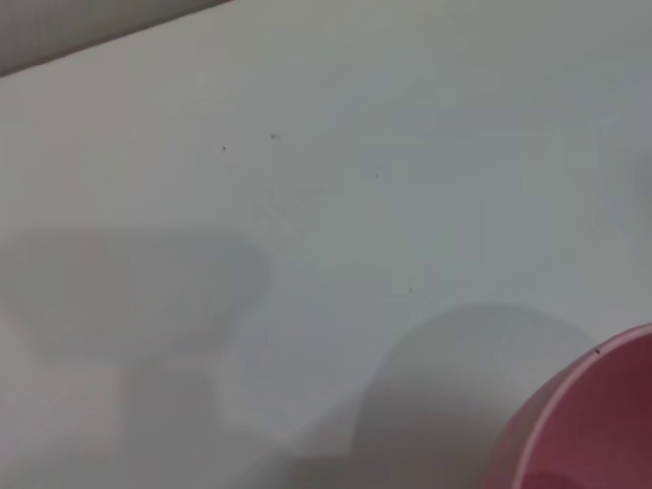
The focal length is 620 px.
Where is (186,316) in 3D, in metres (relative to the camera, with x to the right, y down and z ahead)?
(-0.051, 0.027, 0.240)

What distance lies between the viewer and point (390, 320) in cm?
25.6

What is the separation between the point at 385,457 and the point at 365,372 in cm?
3.2

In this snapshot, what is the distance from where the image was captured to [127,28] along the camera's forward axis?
12.61 inches

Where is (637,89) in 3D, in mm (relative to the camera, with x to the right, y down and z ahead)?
(175, -87, 345)

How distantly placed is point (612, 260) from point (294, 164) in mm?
154

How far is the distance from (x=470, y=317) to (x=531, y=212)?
0.216 feet

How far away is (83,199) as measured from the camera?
0.829 ft

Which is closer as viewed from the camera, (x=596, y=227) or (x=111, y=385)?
(x=111, y=385)

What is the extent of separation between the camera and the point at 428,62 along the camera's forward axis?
1.062ft

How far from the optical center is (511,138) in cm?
31.2

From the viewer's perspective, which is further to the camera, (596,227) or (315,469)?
(596,227)

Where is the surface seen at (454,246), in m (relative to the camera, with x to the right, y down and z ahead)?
(0.061, -0.001, 0.278)

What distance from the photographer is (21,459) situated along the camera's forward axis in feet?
0.682

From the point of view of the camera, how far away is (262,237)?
26.1cm

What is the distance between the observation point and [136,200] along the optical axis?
0.257 metres

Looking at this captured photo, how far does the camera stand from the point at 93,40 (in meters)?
0.314

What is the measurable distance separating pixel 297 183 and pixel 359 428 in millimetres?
108

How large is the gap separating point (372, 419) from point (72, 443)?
0.349 feet

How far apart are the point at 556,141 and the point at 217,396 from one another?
211 millimetres
